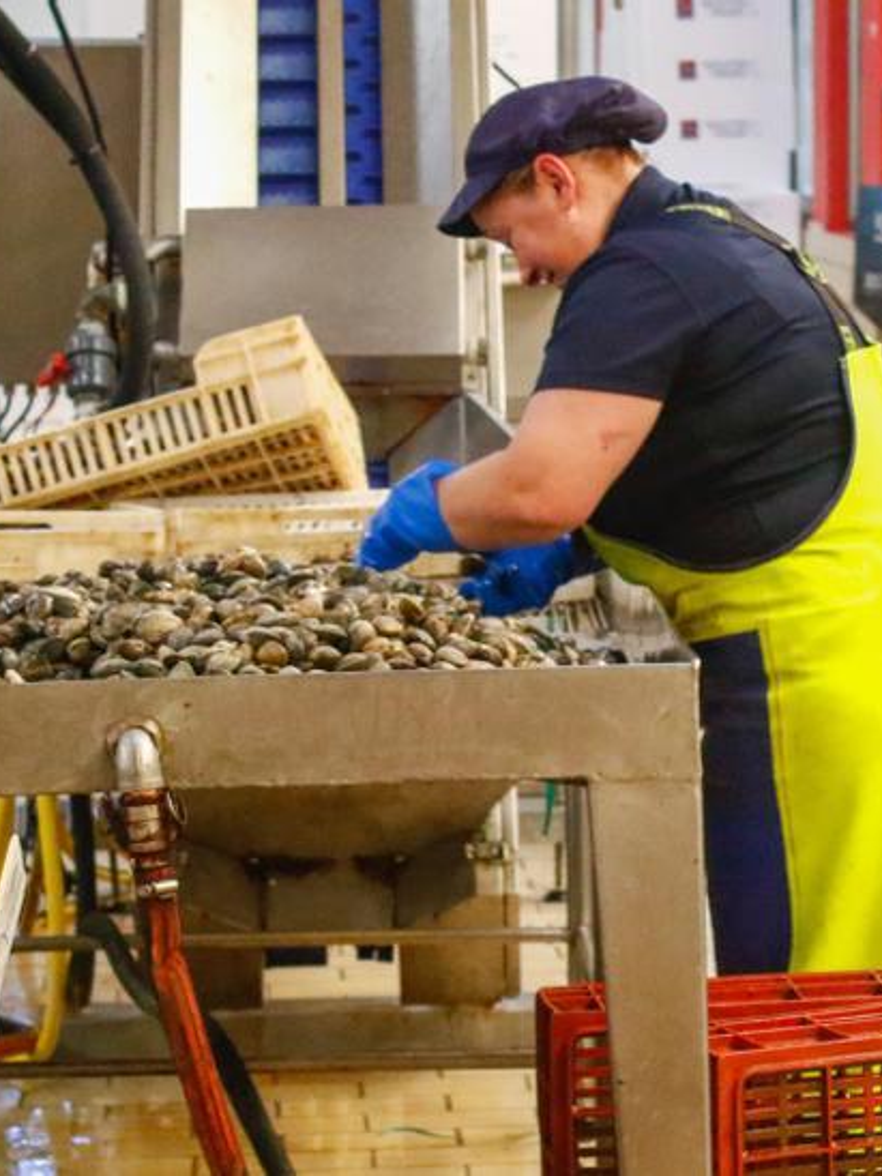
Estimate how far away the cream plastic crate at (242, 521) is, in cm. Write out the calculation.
Edge pixels: (130, 506), (384, 492)
True size ≈ 34.1 cm
Size in the image = sqrt((384 - 130)^2 + (506 - 492)^2) = 254 px
Focal length ≈ 3060 px
Distance from the camera = focal length * true size / size in the image = 3060 * 34.1 / 254 = 410.8 cm
